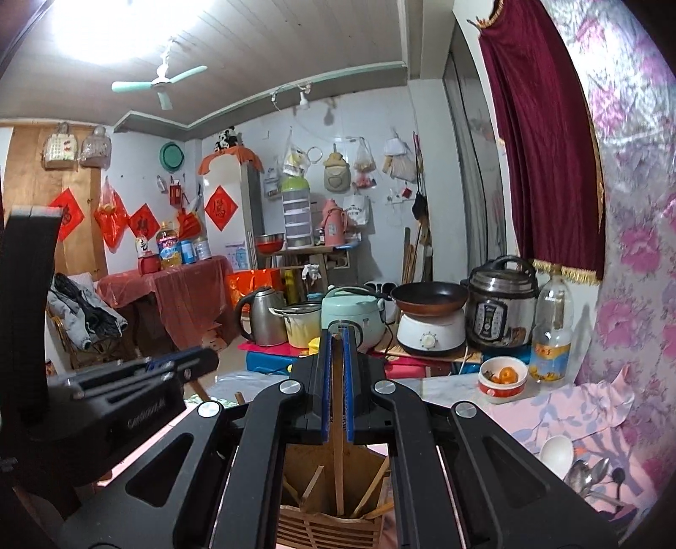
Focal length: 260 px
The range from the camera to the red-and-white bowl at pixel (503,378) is 0.46 m.
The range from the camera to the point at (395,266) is 2.33 m.
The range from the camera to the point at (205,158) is 2.26 m.
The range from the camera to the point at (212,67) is 1.33 m.
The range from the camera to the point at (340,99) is 2.13 m.
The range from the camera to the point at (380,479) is 0.19 m.
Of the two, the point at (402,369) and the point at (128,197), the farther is the point at (128,197).
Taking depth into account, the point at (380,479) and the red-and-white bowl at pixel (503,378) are 0.43 m apart.
